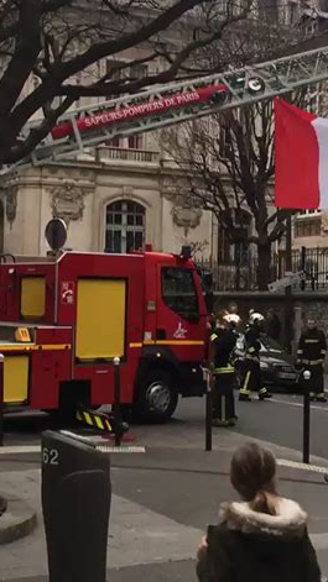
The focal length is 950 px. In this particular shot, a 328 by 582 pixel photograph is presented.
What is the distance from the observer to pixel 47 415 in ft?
52.0

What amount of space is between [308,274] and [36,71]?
65.5ft

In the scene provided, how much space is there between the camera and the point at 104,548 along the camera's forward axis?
5653mm

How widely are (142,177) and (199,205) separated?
5425 millimetres

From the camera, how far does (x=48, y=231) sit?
1676 cm

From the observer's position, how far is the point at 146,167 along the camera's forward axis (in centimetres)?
4324

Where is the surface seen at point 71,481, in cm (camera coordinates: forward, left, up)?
(546, 52, -107)

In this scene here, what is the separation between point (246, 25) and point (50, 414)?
14811mm

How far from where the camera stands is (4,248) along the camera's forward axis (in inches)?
1664

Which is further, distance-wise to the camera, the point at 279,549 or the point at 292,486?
the point at 292,486

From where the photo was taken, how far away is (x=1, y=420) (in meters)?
12.7

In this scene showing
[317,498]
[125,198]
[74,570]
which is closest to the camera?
[74,570]

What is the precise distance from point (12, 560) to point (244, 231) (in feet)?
89.4

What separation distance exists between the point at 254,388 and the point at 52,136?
7410 mm

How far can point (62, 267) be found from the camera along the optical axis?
1439cm

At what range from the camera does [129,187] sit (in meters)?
42.9

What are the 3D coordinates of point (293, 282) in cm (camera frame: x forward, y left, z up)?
(3001, -410, 28)

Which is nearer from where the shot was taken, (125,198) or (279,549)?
(279,549)

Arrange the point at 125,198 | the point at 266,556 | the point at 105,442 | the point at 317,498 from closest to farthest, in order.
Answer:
the point at 266,556 < the point at 317,498 < the point at 105,442 < the point at 125,198

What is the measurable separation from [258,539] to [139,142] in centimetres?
4164

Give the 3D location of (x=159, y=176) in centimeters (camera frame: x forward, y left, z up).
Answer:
(4349, 23, 527)

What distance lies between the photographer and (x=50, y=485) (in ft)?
18.2
